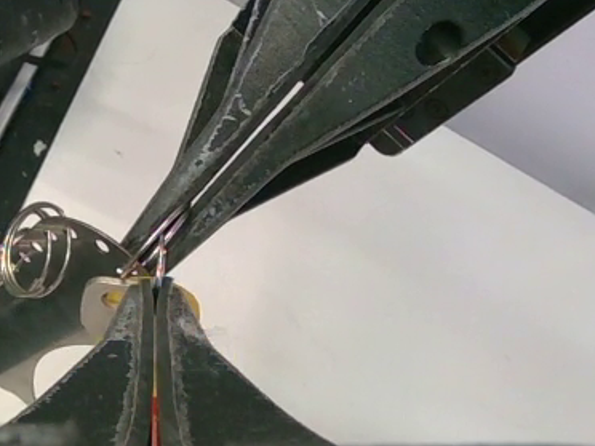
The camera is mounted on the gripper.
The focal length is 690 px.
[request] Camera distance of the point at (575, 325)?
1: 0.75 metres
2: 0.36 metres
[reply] 1
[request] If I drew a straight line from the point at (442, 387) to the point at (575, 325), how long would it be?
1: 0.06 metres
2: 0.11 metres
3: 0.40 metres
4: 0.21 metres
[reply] 4
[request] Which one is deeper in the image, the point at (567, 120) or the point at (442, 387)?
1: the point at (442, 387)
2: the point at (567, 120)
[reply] 2
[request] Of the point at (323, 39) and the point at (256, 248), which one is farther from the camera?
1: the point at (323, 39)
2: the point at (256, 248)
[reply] 2
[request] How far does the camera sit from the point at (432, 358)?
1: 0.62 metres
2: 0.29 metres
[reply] 1
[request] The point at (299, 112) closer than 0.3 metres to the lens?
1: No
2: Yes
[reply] 2
